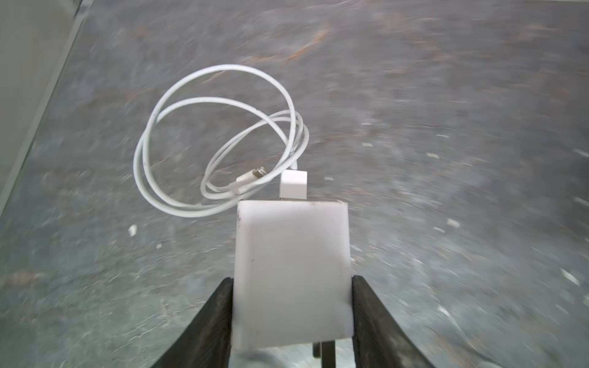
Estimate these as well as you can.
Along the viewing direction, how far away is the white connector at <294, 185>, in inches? 4.0 inches.
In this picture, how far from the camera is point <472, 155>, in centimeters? 22.7 centimeters.
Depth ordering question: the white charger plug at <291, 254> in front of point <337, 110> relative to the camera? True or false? True.
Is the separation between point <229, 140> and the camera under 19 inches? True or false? True.
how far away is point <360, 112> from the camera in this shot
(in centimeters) 24.4 centimeters.
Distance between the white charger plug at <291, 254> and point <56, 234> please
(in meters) 0.289 meters.
